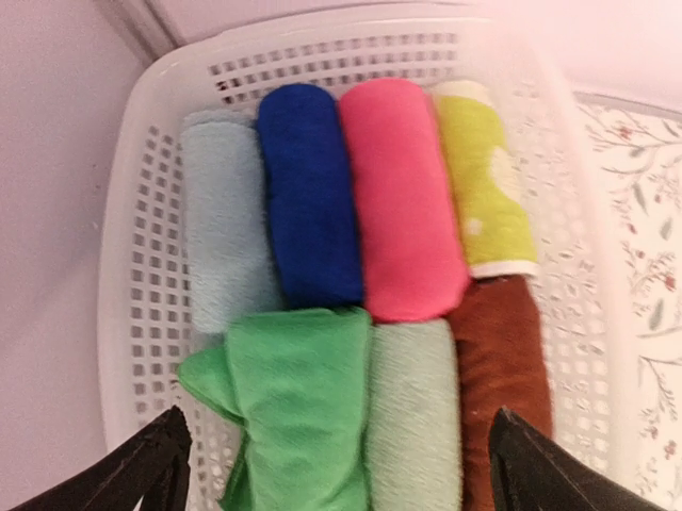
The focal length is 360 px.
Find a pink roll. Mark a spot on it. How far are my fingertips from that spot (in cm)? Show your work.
Where the fingertips would meet: pixel (339, 434), depth ≈ 9.4 cm
Pink roll: pixel (416, 266), depth ≈ 18.5 cm
Forward = object depth - fingertip depth = 18.5 - 9.4 = 9.1 cm
Right of the fingertips ≈ 4.0 cm
Down from the fingertips ≈ -4.3 cm
Total distance = sqrt(forward^2 + right^2 + down^2) = sqrt(9.1^2 + 4.0^2 + (-4.3)^2) = 10.8 cm
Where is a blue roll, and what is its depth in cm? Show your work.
Pixel: (311, 210)
Edge pixels: (267, 201), (351, 190)
Size in pixels = sqrt((351 - 267)^2 + (201 - 190)^2) = 85 px
Actual size ≈ 4.8 cm
Distance from the camera = focal length * actual size / size in pixels = 360 * 4.8 / 85 = 20.3 cm
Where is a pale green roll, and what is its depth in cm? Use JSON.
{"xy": [496, 234], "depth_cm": 18.3}
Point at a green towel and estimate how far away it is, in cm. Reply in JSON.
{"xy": [412, 426], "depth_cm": 16.9}
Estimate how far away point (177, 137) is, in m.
0.224
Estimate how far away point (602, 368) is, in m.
0.133
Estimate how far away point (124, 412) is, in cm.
16.7
